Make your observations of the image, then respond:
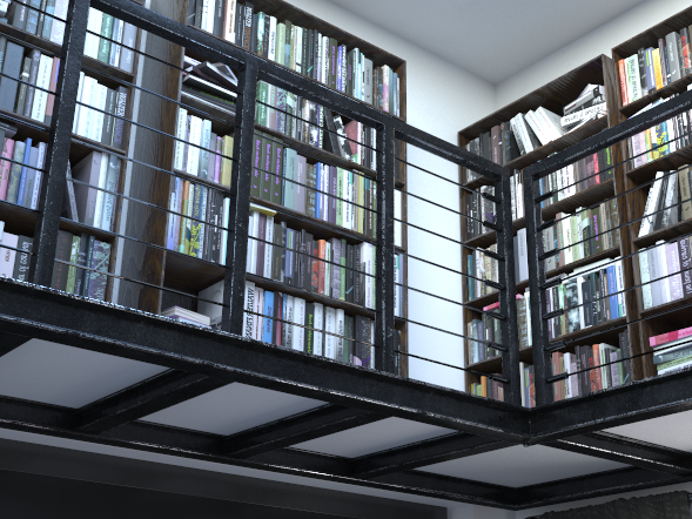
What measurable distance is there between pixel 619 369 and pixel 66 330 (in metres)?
2.24

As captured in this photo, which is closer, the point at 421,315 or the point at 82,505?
the point at 82,505

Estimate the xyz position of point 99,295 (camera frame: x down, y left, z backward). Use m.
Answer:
(0.11, 0.73, -3.13)

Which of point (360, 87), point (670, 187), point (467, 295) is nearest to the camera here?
point (670, 187)

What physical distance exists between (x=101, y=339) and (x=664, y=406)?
4.92 feet

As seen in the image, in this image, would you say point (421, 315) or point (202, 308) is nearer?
point (202, 308)

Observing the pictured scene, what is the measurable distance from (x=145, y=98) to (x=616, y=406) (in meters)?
1.96

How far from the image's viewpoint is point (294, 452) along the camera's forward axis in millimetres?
3689

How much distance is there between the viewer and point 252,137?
2825 millimetres

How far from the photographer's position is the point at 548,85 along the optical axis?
4.47 m

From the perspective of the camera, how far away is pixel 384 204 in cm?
308

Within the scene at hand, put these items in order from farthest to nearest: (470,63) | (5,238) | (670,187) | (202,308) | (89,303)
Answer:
(470,63) > (670,187) > (202,308) > (5,238) > (89,303)

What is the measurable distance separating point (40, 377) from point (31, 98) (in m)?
0.87

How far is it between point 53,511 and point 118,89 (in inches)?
53.3

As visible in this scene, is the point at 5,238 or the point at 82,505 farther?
the point at 82,505

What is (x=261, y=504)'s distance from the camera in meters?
3.74

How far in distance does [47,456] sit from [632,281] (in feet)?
7.11

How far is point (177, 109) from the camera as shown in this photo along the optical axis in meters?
3.50

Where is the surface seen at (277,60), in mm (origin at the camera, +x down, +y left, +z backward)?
(-747, 255, -3907)

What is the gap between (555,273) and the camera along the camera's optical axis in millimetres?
4177

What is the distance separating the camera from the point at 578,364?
3967 millimetres

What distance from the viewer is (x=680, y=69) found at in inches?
155

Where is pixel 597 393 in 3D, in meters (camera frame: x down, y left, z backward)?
(0.39, -0.73, -2.99)
